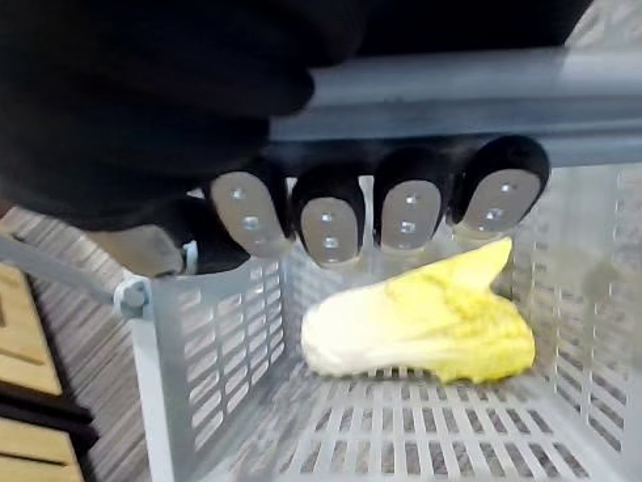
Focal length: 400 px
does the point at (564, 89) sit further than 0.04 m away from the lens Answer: Yep
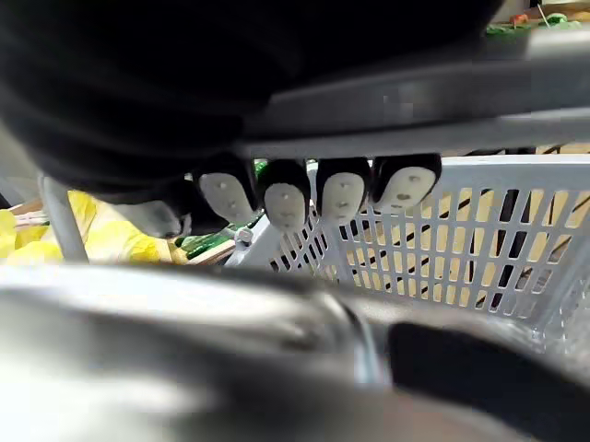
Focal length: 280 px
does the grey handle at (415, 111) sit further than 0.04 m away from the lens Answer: Yep
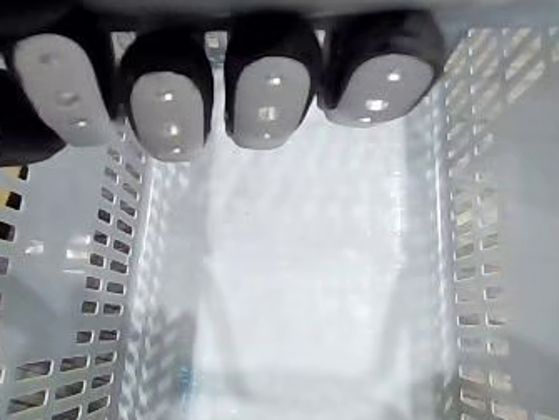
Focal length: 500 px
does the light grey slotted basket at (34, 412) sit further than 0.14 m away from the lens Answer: Yep
